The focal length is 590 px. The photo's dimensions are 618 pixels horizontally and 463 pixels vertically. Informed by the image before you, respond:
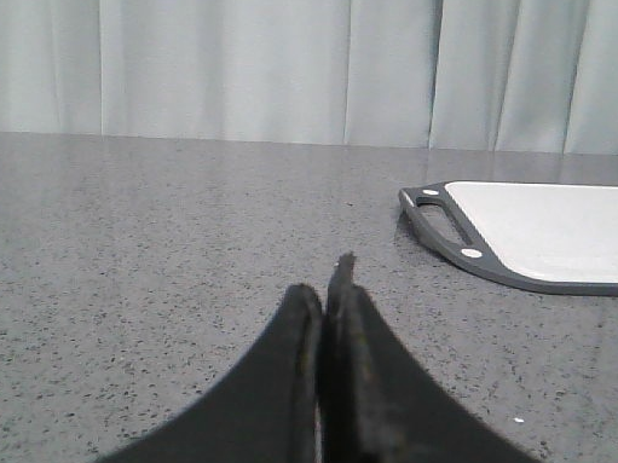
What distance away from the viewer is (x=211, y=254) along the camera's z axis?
1.421 feet

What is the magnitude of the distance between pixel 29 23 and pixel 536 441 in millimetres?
710

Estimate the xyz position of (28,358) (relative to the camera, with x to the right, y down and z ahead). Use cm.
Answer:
(-13.9, 6.2, 30.8)

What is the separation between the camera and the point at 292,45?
0.725 meters

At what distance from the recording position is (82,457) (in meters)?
0.245

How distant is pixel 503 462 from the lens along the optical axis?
0.210ft

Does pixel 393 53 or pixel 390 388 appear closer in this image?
pixel 390 388

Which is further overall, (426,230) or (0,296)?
(426,230)

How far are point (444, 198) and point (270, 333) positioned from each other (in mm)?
476

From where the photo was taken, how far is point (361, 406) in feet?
0.260

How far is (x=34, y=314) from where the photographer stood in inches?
13.71

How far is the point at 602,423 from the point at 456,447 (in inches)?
9.57

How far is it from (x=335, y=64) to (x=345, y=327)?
2.204 feet

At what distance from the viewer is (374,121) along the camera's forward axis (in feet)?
2.524

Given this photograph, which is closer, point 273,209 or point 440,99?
point 273,209

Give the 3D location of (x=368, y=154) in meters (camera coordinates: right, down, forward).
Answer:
(0.075, -0.098, 0.742)

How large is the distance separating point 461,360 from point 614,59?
0.607 m

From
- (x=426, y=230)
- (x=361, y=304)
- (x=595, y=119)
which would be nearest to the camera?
(x=361, y=304)

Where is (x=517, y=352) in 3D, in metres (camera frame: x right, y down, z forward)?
(0.113, 0.065, 0.323)

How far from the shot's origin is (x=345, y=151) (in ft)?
2.463

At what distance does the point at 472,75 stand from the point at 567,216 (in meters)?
0.295

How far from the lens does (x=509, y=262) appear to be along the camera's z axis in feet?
1.377

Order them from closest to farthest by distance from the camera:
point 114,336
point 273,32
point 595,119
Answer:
point 114,336
point 273,32
point 595,119
